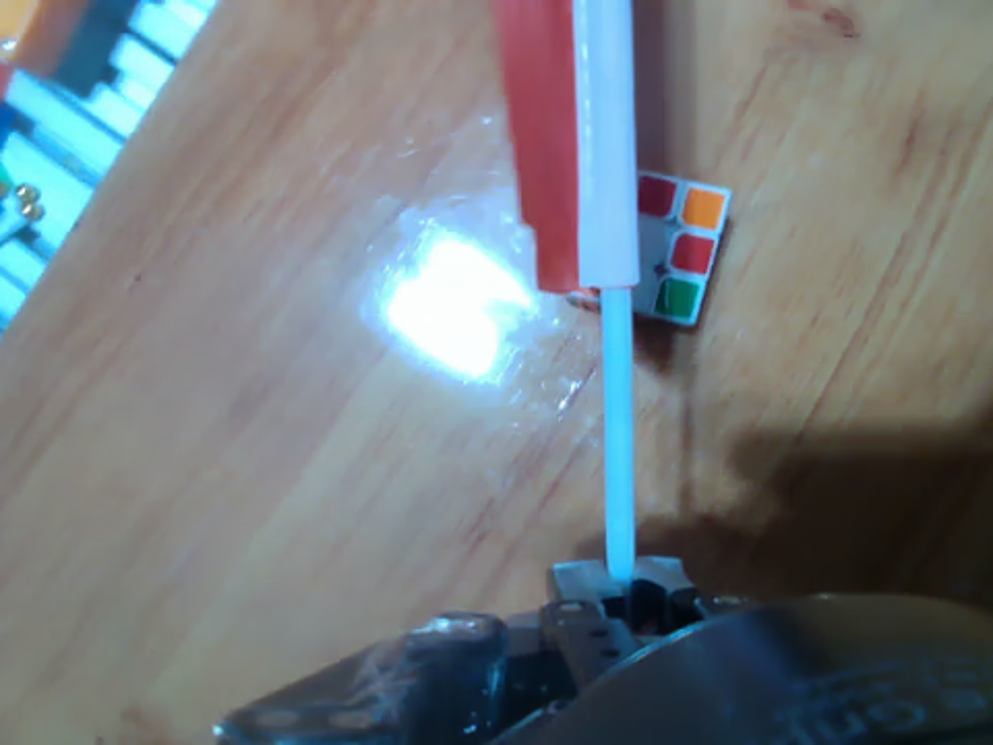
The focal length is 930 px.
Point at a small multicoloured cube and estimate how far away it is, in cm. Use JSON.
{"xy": [683, 205], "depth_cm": 37.0}
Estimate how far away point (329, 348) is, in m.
0.448
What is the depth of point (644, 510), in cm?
43.1
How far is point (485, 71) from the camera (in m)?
0.434
